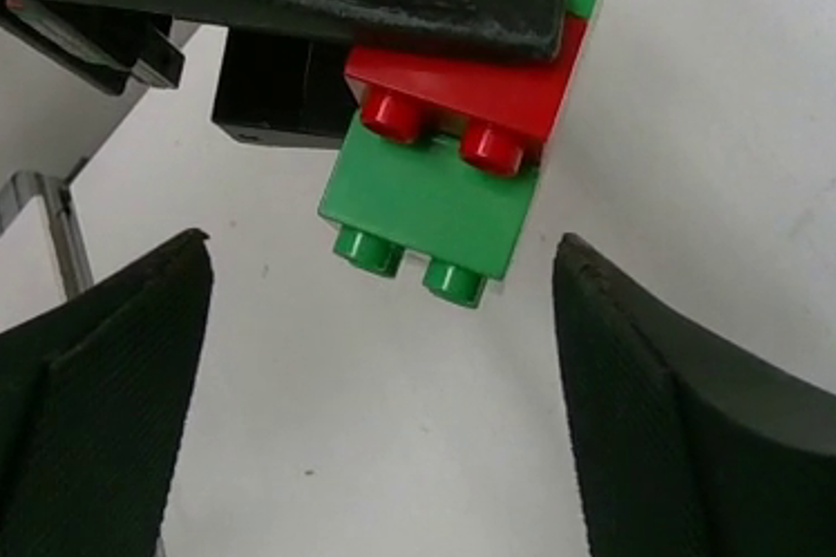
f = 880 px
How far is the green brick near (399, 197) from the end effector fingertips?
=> The gap is 0.015 m.
